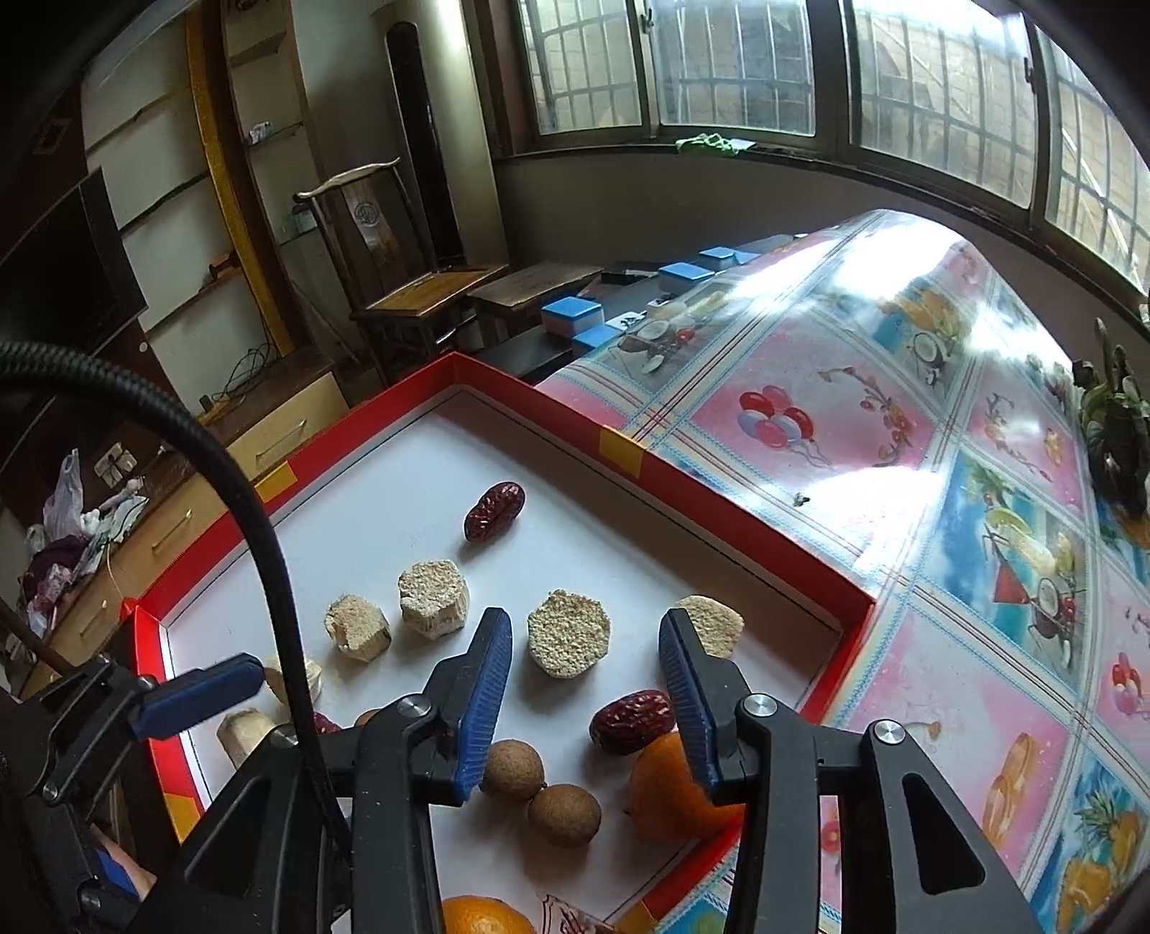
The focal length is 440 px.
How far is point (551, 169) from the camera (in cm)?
131.5
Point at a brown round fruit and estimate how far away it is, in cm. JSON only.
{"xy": [512, 773], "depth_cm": 11.4}
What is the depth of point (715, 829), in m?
0.097
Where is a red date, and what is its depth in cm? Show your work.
Location: (501, 504)
Opposite edges: (468, 540), (518, 485)
Apparent size = √((518 - 468)² + (540 - 485)²) = 74 px
Real size ≈ 3.2 cm
Distance from the camera = focal length · real size / apparent size = 440 · 3.2 / 74 = 19.0 cm
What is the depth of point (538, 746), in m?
0.136
